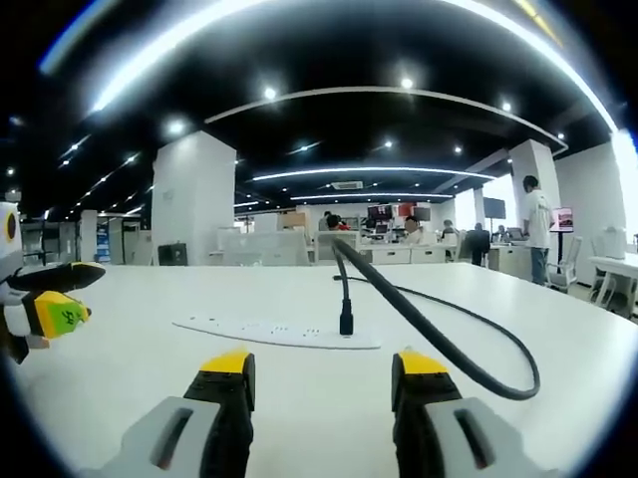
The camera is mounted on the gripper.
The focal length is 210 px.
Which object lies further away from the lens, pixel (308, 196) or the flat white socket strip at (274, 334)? pixel (308, 196)
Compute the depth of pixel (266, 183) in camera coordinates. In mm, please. ~5166 mm
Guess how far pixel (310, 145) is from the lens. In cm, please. ~398.6 cm
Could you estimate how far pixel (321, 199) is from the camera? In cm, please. ~563.7 cm
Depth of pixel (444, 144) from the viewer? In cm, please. ~356.2 cm
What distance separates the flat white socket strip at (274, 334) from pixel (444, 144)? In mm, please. ~4928 mm
